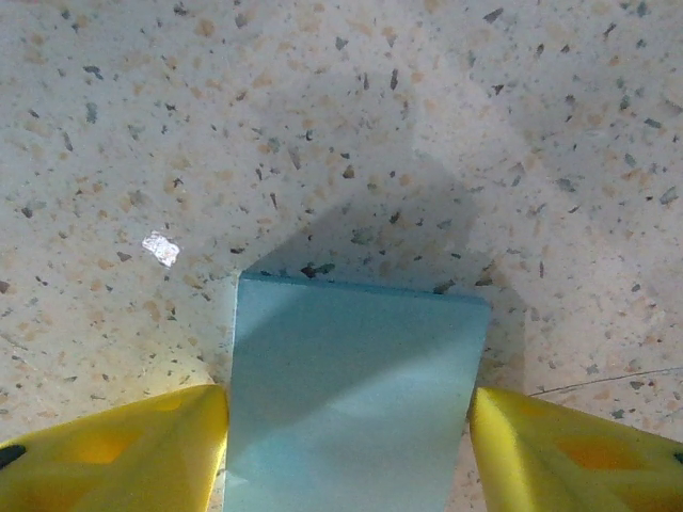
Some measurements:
Give a pixel on the flat pale-blue rectangular block, and its distance along the optical axis in centimetres.
column 352, row 363, 8.3 cm

Point column 577, row 41 is how far from the camera?
7.4 cm.

From the camera's point of view, is point column 570, row 181 more than 6 cm away? Reply YES or NO.
YES.

